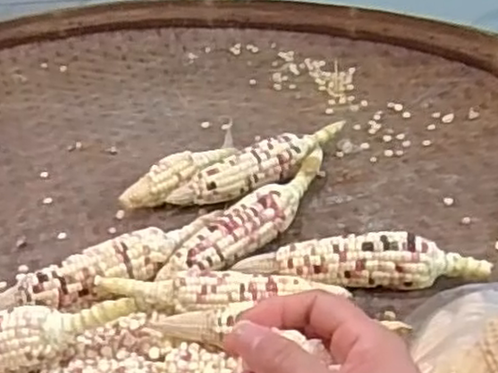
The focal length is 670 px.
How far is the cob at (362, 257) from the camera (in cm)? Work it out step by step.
Opposite edges: (234, 264), (492, 264)
Real size ~ 23.5 cm
Apparent size = 492 - 234 = 258 px
Depth = focal length * real size / apparent size = 670 * 23.5 / 258 = 61.0 cm
